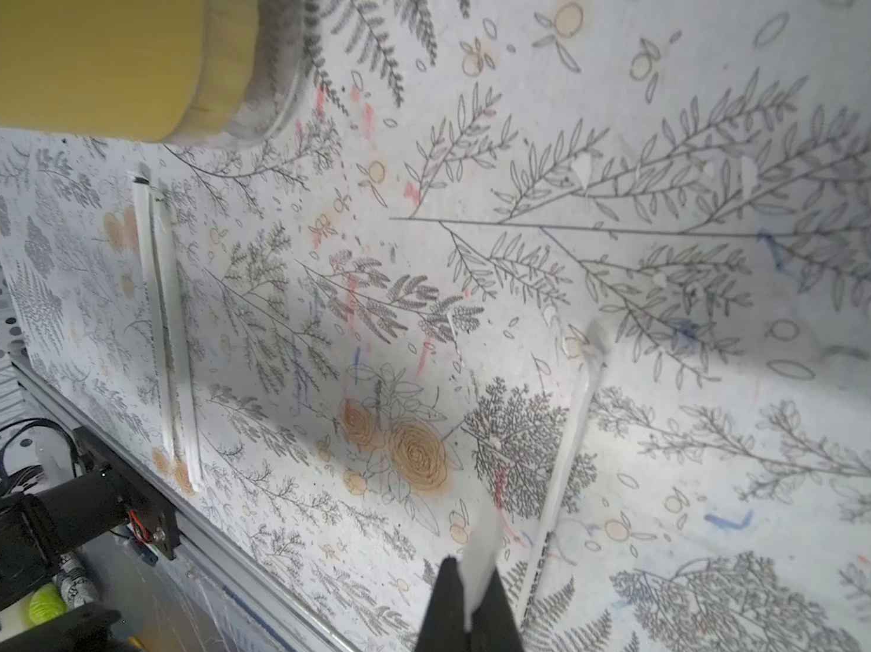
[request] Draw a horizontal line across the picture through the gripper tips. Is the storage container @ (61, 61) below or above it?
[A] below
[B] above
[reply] [B] above
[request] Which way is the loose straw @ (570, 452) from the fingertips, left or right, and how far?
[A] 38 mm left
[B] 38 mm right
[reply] [B] 38 mm right
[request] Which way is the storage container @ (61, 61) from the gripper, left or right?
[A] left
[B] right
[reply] [A] left
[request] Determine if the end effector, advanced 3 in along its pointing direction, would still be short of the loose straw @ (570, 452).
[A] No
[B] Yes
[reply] [A] No
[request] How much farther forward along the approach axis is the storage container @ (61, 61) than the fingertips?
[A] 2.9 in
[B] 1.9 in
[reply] [A] 2.9 in
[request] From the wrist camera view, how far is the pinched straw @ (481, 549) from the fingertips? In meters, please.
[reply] 0.008 m
